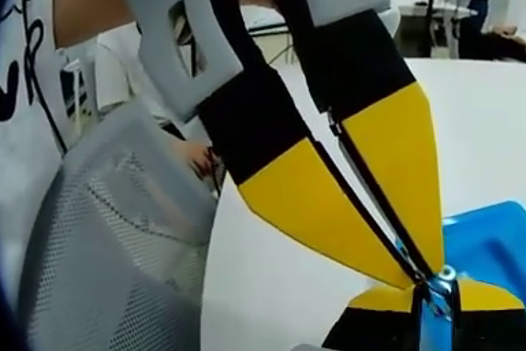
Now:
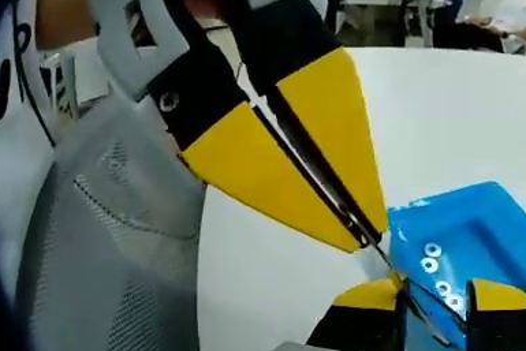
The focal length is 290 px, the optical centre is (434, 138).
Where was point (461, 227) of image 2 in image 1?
[479, 248]
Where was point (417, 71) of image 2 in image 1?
[445, 84]
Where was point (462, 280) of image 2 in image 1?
hidden
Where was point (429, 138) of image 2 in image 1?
[450, 153]
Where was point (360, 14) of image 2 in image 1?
hidden
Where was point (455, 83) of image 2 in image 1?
[479, 95]
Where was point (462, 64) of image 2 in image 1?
[486, 76]
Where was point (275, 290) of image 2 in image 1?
[282, 306]
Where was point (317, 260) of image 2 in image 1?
[327, 277]
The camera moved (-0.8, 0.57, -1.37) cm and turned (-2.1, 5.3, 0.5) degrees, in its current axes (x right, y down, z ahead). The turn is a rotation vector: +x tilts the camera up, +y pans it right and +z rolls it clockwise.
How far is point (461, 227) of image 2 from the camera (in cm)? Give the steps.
Same point in image 1: (479, 248)
Lens distortion: too large to triangulate
Depth ≈ 29.3 cm
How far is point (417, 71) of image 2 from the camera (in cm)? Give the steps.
Same point in image 1: (445, 84)
Lens distortion: small
With the camera's turn undone = (445, 84) rotated by (2.1, -5.3, -0.5) degrees = (418, 73)
Shift in y = 73 − 71 = 2 px, too small to triangulate
Depth ≈ 65.3 cm
